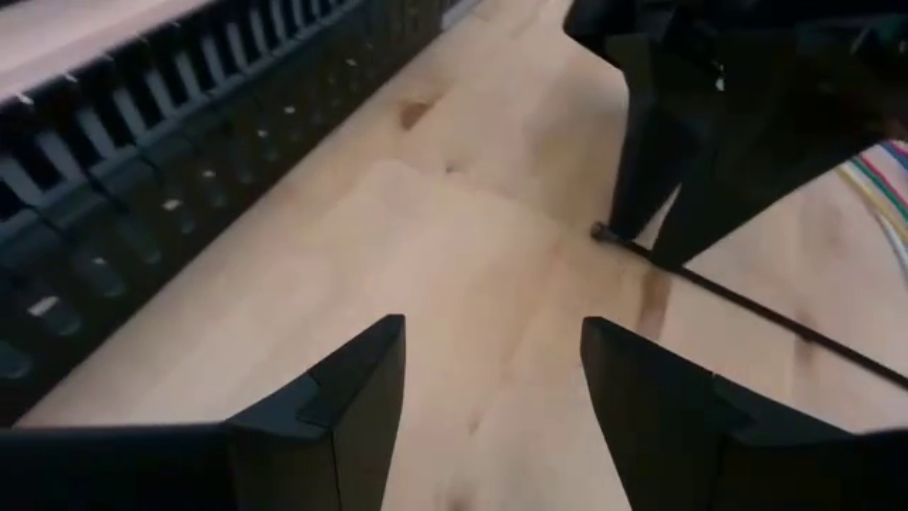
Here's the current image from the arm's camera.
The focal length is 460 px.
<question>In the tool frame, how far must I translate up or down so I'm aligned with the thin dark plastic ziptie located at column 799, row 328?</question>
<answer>Down 2.9 cm.</answer>
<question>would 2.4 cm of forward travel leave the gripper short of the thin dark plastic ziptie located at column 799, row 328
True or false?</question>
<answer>True.</answer>
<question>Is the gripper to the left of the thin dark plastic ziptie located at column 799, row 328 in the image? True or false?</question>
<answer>True.</answer>
